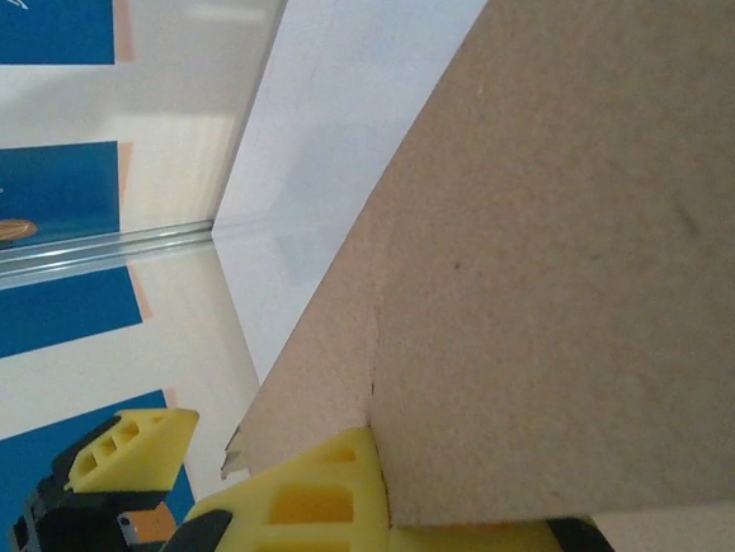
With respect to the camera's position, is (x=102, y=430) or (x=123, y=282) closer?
(x=102, y=430)

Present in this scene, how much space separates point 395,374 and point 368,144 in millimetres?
302

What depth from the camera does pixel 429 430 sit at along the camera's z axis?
0.07 m

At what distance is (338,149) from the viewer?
1.319ft

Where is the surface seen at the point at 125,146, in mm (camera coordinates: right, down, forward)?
(-281, -151, 584)

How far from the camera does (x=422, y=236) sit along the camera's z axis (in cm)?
7.6

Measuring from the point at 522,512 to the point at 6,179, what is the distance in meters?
0.68

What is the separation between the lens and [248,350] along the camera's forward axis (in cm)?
82.8

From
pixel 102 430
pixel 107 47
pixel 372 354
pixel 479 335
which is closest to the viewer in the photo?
pixel 479 335

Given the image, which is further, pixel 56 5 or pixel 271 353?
pixel 271 353

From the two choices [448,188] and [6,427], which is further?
[6,427]

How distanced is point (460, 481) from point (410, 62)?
284mm

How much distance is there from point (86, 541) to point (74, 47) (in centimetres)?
39.4

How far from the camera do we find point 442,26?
0.896 ft

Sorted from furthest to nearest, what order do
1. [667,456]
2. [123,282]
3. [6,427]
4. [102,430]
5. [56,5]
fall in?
1. [123,282]
2. [6,427]
3. [56,5]
4. [102,430]
5. [667,456]

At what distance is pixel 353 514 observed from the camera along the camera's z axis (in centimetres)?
6.3

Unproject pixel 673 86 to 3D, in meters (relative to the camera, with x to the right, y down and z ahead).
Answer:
(0.028, -0.017, 0.044)

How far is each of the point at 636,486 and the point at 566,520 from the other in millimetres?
18

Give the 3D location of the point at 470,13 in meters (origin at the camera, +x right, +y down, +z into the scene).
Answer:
(0.053, -0.136, 0.254)

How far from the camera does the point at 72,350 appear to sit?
729 millimetres

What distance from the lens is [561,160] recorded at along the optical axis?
0.05 metres

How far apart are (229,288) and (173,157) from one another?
0.27 metres

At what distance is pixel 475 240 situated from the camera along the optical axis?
6.5 centimetres
